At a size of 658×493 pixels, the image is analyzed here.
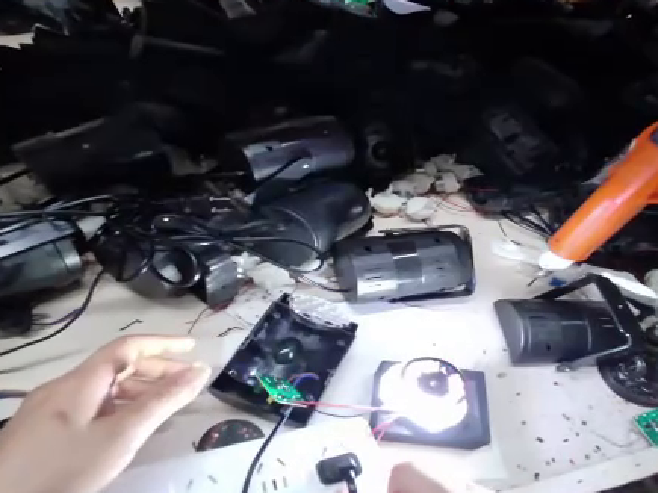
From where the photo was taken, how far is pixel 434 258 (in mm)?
405

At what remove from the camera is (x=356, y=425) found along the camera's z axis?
1.110 ft

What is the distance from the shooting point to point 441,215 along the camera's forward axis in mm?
543

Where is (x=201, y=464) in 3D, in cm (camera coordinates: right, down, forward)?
(-7.8, 18.1, 31.5)

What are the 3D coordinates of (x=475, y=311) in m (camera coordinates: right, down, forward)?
(0.138, 0.080, 0.441)

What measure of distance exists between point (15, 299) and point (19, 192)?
0.510 feet

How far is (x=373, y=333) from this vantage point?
417mm

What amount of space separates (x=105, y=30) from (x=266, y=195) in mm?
454

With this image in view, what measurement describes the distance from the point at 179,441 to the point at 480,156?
1.588ft

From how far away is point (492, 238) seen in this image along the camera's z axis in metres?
0.514

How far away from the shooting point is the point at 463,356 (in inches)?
16.14

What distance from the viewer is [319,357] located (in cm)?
39.3

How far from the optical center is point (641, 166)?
0.939 ft

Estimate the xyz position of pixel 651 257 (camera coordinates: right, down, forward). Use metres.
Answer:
(0.333, 0.015, 0.473)

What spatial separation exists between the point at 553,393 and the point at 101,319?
1.254 feet

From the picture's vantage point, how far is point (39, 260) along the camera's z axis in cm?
38.1

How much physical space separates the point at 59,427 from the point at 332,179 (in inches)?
14.63

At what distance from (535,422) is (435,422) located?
0.106 metres
